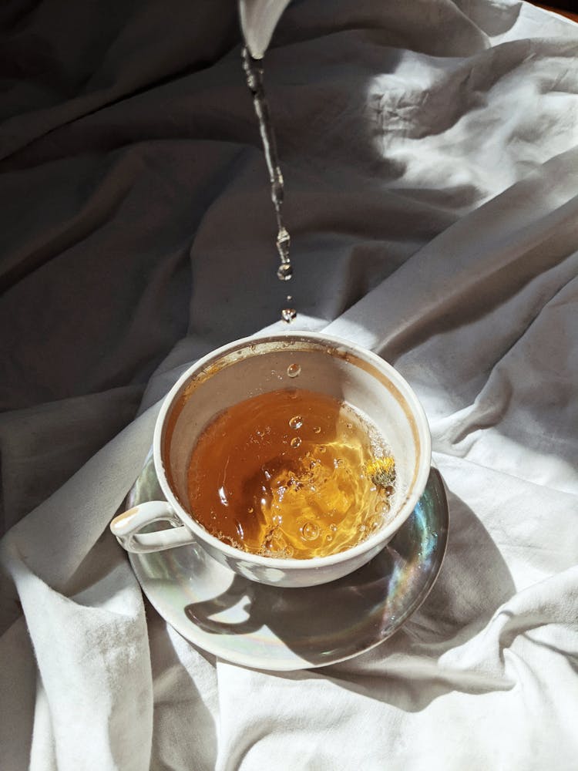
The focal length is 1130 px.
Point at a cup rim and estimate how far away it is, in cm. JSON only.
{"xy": [314, 560], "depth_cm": 39.8}
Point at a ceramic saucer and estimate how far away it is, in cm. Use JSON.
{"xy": [295, 611], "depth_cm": 43.4}
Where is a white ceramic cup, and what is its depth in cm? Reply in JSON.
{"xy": [253, 381], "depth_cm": 46.8}
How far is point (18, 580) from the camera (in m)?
0.450
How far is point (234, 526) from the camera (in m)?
0.453
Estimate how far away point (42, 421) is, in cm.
50.1
